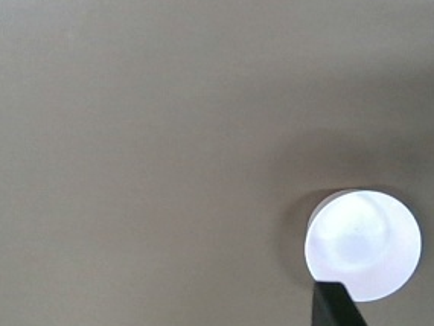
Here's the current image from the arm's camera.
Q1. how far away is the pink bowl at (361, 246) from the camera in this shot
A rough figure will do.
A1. roughly 63 cm

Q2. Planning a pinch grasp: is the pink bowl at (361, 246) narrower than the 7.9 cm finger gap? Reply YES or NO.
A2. NO

